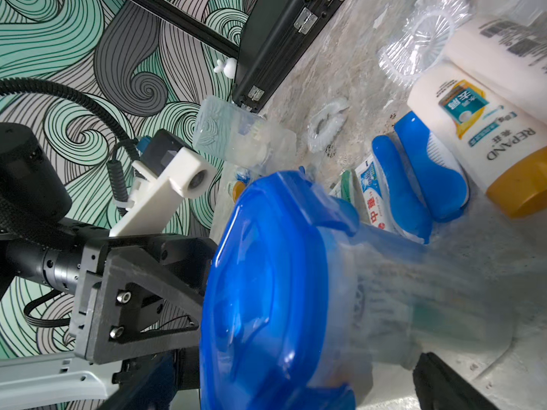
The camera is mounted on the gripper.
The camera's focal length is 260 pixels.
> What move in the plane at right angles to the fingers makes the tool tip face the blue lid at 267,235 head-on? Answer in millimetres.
7 to the left, 50 up
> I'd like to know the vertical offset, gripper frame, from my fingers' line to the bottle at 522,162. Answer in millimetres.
54 up
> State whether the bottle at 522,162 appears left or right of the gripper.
right
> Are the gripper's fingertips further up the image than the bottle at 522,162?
no
